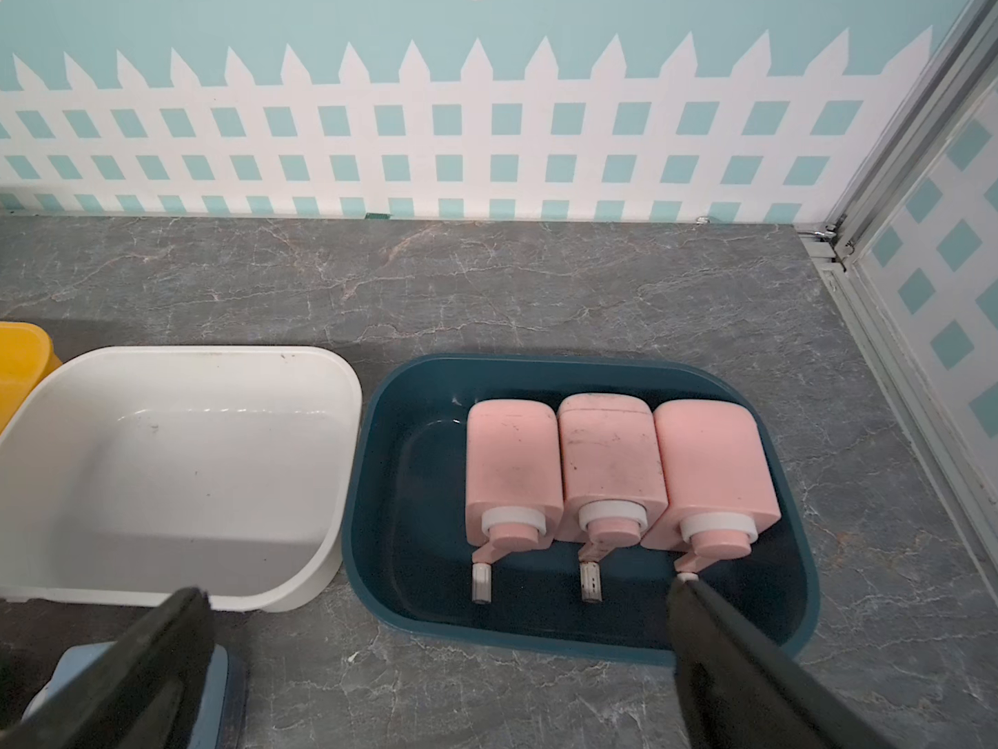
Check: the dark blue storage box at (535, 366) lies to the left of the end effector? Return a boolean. false
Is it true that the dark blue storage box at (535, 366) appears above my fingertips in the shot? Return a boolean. true
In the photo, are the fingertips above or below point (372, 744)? above
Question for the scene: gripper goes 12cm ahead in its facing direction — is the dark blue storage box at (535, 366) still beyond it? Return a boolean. true
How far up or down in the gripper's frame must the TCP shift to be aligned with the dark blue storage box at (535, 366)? down: 5.9cm
